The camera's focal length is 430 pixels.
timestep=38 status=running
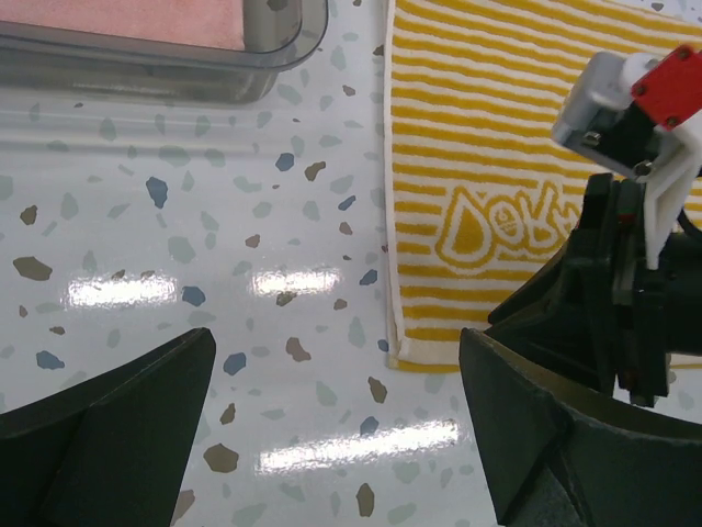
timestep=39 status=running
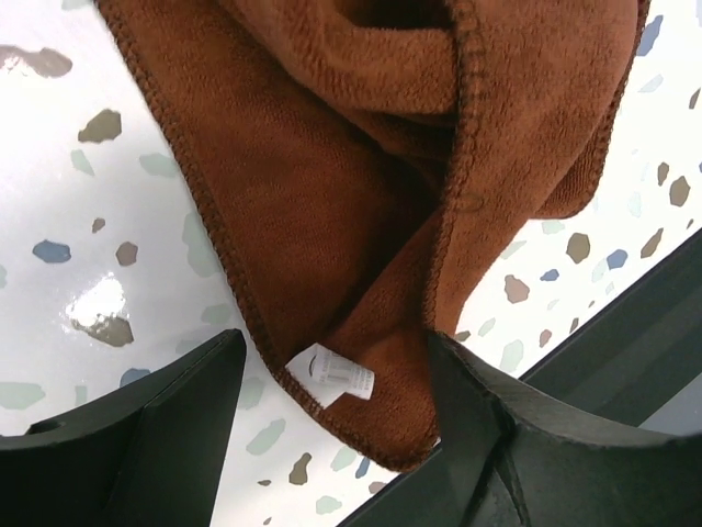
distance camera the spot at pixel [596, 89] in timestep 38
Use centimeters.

14.5 cm.

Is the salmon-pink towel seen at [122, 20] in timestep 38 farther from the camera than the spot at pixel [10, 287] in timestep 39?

Yes.

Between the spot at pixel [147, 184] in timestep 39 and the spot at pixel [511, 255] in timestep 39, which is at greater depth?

The spot at pixel [511, 255] in timestep 39.

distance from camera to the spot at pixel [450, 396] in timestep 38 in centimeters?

31.1 cm.

